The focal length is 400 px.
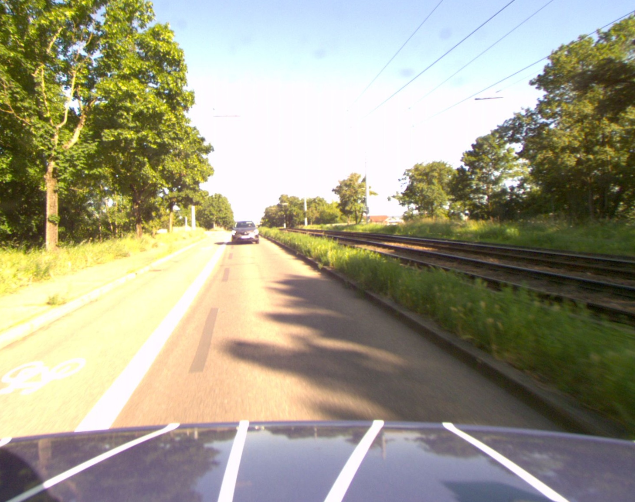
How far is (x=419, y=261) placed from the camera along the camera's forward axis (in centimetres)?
1386

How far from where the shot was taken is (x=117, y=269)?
1254cm

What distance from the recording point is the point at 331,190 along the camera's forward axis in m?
70.5

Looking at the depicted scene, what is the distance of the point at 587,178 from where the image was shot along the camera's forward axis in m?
31.8

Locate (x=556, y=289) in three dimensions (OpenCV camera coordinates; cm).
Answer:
(446, 70, 877)

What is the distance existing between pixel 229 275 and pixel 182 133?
7223 mm

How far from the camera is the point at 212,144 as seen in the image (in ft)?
76.6

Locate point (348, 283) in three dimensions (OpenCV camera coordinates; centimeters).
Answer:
(61, 73, 939)

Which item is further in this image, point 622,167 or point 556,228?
point 622,167

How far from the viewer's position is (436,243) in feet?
66.5

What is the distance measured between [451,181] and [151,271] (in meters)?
40.0

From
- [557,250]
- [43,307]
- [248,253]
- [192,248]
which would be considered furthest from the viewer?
[192,248]

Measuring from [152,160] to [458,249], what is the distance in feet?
43.7

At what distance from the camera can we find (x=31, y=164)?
56.5 ft

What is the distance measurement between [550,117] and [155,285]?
27.3 metres

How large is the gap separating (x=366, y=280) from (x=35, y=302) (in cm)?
673

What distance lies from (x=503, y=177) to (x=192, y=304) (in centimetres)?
3927

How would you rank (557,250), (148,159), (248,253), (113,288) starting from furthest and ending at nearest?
(248,253)
(148,159)
(557,250)
(113,288)

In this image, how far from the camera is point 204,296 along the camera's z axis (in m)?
8.62

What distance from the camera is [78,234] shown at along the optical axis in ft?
89.4

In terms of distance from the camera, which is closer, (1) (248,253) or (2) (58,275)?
(2) (58,275)

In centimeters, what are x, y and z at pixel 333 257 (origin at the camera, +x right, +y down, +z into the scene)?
(34, 17, 1179)

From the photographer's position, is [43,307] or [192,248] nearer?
[43,307]
